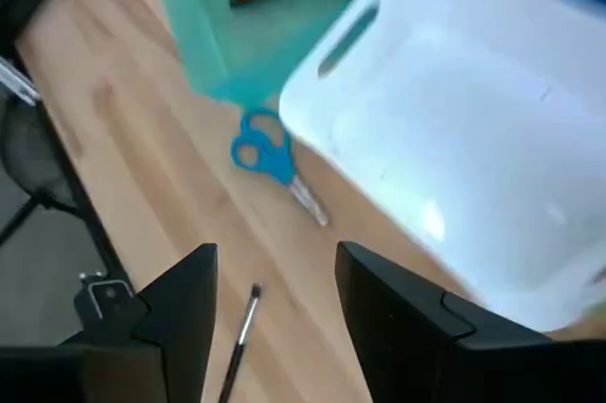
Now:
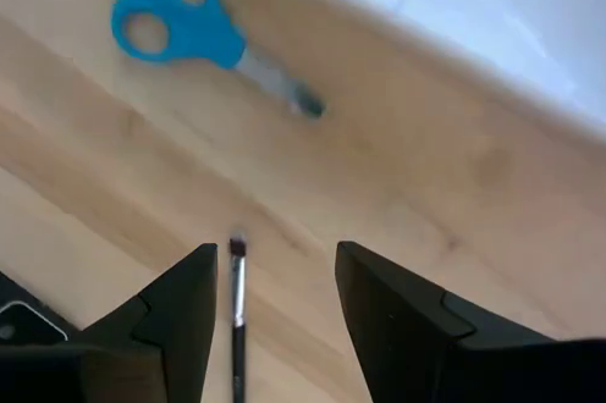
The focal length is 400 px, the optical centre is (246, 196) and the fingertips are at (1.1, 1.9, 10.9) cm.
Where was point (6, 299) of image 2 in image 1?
[117, 278]
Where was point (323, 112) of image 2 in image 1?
[328, 224]
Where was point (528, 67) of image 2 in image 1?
[445, 242]
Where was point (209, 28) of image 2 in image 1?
[280, 159]
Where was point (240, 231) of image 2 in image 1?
[260, 281]
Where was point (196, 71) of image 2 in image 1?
[268, 182]
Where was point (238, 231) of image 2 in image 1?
[259, 281]
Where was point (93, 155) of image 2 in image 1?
[198, 213]
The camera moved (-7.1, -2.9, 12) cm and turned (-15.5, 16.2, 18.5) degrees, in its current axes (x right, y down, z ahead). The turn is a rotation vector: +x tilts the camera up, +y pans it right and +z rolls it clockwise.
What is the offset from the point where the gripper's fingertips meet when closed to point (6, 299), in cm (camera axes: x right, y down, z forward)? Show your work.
In image 1: (117, 278)
Lens distortion: small
Corrected for the turn = (117, 278) rotated by (15.5, -16.2, -18.5) degrees = (5, 233)
Disparity in y = 233 - 299 = -66 px
Pixels from centre = 233 - 196 = 37 px
Depth = (focal length · move down - pixels from centre · move ahead) / disparity = (400 · (-2.9) - 37 · 12) / (-66) = (-1160 - 444) / (-66) = -1604 / (-66) = 24.3 cm
Right of the camera ≈ -14.8 cm
Down from the camera ≈ 6.3 cm
Offset = (right, down, depth) - fingertips = (-14.8, 6.3, 24.3) - (1.1, 1.9, 10.9) = (-15.9, 4.4, 13.4) cm
Would the fingertips close on that exact spot? no
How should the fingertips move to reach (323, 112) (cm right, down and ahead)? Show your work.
In image 1: (328, 224)
Lens distortion: small
Corrected for the turn = (328, 224) rotated by (15.5, -16.2, -18.5) degrees = (203, 107)
Disparity in x = 203 - 323 = -120 px
Pixels from centre = 203 - 246 = -43 px
Depth = (focal length · move right - pixels from centre · move ahead) / disparity = (400 · (-7.1) - (-43) · 12) / (-120) = (-2840 - (-516)) / (-120) = -2324 / (-120) = 19.4 cm
Right of the camera = (x - centre x) · depth / focal length = (323 - 246) · 19.4 / 400 = 3.7 cm
Down from the camera = (y - centre y) · depth / focal length = (112 - 196) · 19.4 / 400 = -4.1 cm
Offset = (right, down, depth) - fingertips = (3.7, -4.1, 19.4) - (1.1, 1.9, 10.9) = (2.6, -6.0, 8.5) cm
Would the fingertips close on that exact spot? no
